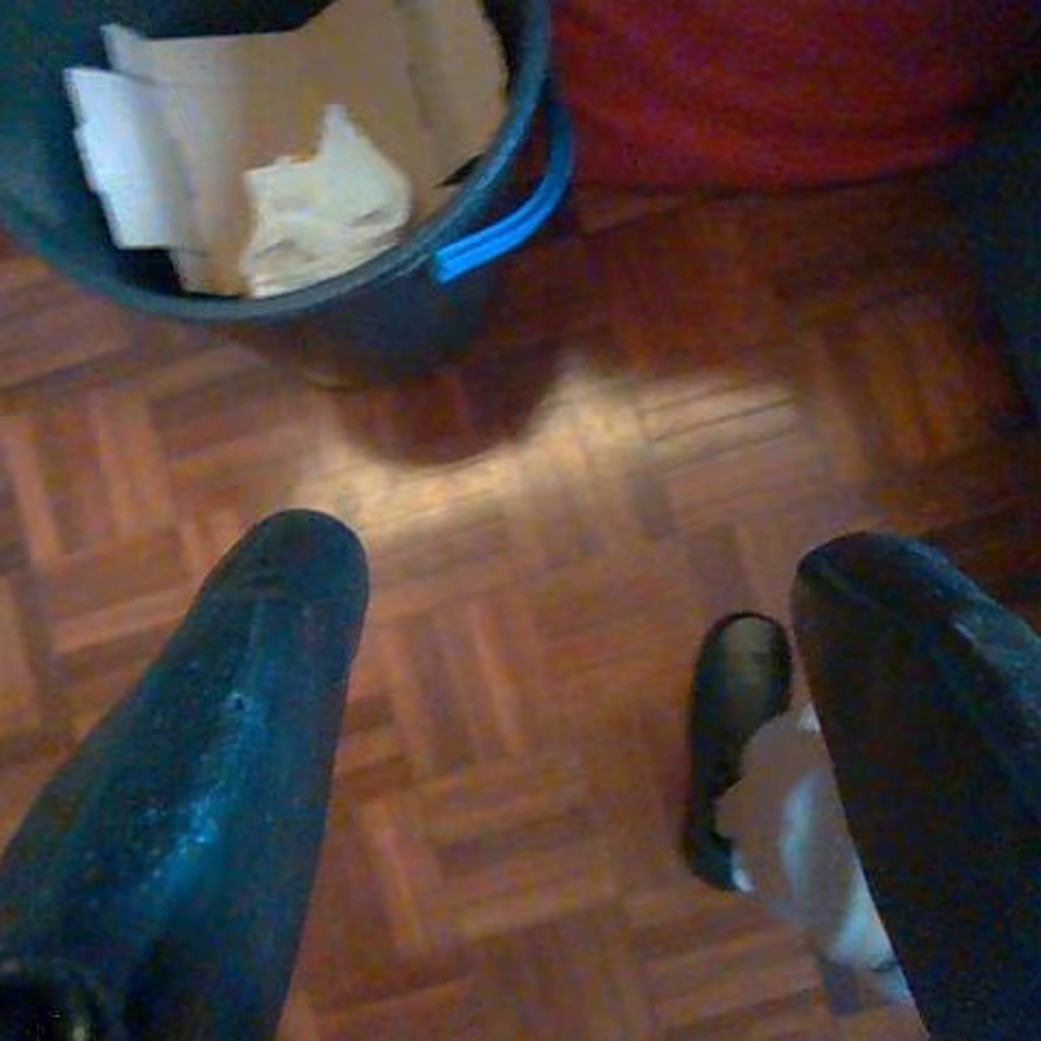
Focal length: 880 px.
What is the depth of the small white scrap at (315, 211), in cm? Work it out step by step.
Actual span ≈ 11.2 cm
Opposite edges: (243, 272), (383, 156)
Apparent span = √((383 - 243)² + (272 - 156)²) = 182 px
Distance from the camera = focal length · actual span / apparent span = 880 · 11.2 / 182 = 54.2 cm
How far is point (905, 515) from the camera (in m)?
0.643
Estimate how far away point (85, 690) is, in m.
0.677
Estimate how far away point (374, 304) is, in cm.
41.5
